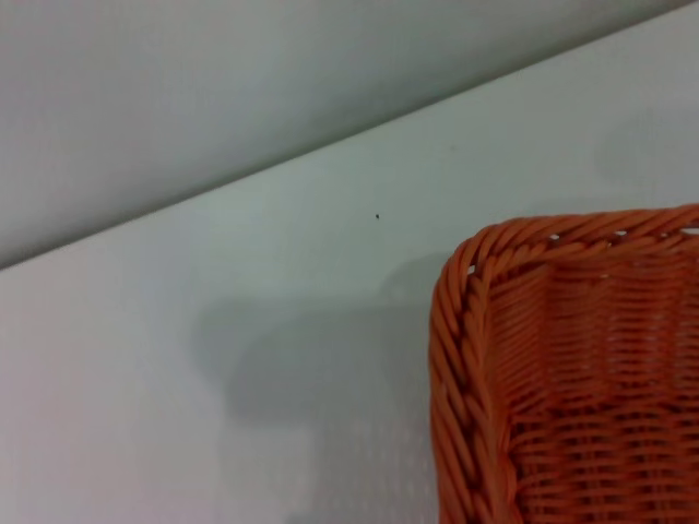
- how far away is the basket at x=546, y=371 from the camera in this shot
- About 9.9 inches.
- So is the surface at x=314, y=437 further from the camera than 6 inches, would you say?
- Yes.
- Is the surface at x=480, y=358 or the surface at x=83, y=439 the nearer one?
- The surface at x=480, y=358.
- please estimate depth for the surface at x=441, y=155
- About 12.8 inches.
- Could you work out the distance between the basket at x=546, y=371 and the surface at x=314, y=437?
- About 3.7 inches.
- Report the depth value at the surface at x=78, y=240.
- About 12.7 inches.
- What's the camera depth reading for the surface at x=46, y=299?
- About 11.8 inches.
